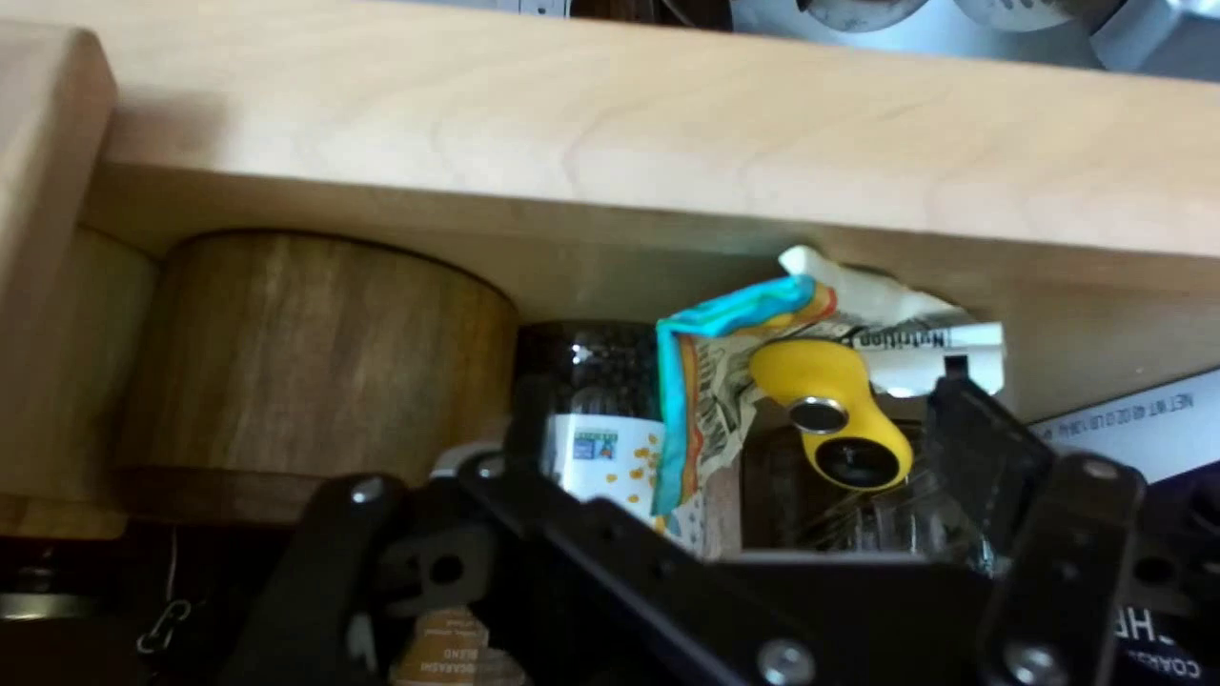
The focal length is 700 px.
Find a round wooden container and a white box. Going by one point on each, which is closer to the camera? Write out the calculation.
Round wooden container: at (315, 353), depth ≈ 15.2 cm
White box: at (1138, 432), depth ≈ 24.5 cm
Comparison: 15.2 < 24.5
Answer: round wooden container
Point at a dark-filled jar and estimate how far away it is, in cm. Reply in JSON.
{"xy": [606, 377], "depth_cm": 20.9}
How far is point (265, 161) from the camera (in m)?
0.129
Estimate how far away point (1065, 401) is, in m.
0.266
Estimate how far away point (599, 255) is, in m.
0.158
